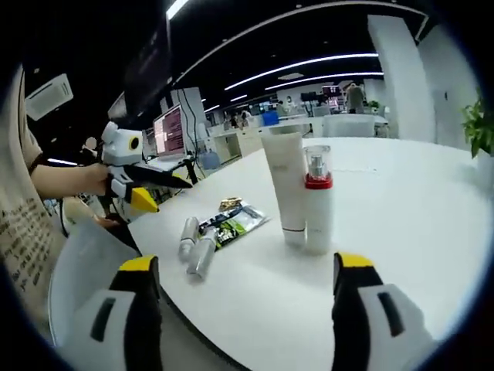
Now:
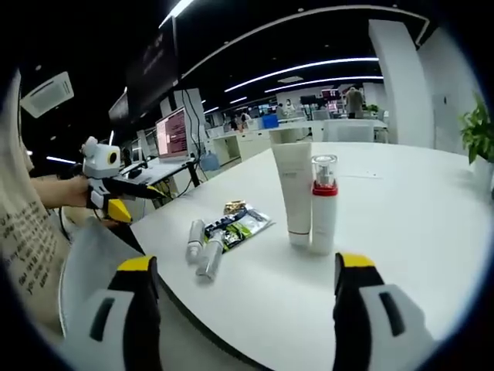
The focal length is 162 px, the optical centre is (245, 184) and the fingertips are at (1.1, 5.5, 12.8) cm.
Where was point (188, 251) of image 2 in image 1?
[181, 249]
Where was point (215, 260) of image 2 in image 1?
[207, 258]
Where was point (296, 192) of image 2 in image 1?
[288, 185]
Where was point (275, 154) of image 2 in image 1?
[264, 145]
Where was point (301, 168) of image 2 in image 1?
[292, 160]
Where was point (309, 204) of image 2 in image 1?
[302, 198]
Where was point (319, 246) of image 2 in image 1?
[315, 245]
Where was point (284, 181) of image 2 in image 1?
[275, 174]
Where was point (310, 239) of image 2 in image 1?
[305, 236]
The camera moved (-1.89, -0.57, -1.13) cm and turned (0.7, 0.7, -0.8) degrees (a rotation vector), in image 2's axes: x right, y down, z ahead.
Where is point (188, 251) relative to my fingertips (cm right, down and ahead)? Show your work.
Match in image 1: (181, 249)
Lens distortion: too large to triangulate
Depth by eye ≈ 29.7 cm
Right of the camera ≈ -11.6 cm
Down from the camera ≈ 13.7 cm
Offset = (right, down, depth) − fingertips = (-11.6, 13.7, 29.7) − (1.1, 5.5, 12.8) = (-12.7, 8.2, 16.9) cm
Is that point where the fingertips would close? no
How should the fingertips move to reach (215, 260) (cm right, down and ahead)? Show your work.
Match in image 1: (207, 258)
Lens distortion: too large to triangulate
Depth by eye ≈ 26.5 cm
Right of the camera ≈ -5.4 cm
Down from the camera ≈ 13.6 cm
Offset = (right, down, depth) − fingertips = (-5.4, 13.6, 26.5) − (1.1, 5.5, 12.8) = (-6.5, 8.1, 13.7) cm
Is that point where the fingertips would close? no
